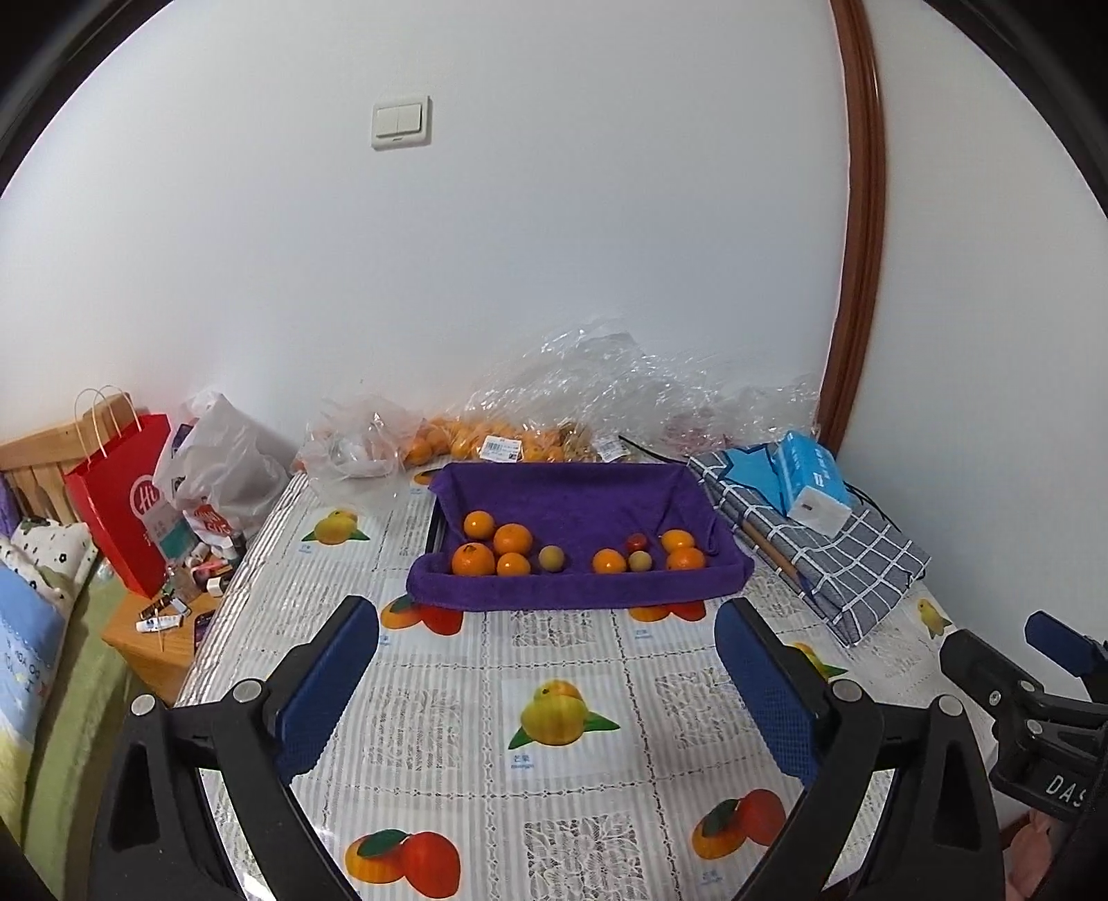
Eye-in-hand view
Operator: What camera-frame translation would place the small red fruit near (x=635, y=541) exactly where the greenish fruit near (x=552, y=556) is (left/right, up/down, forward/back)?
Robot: 9.2 cm left, 1.1 cm down, 2.6 cm back.
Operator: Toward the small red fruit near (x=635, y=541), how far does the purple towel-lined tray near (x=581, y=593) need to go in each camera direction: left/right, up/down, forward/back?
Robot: 6.4 cm right, 4.0 cm up, 6.4 cm forward.
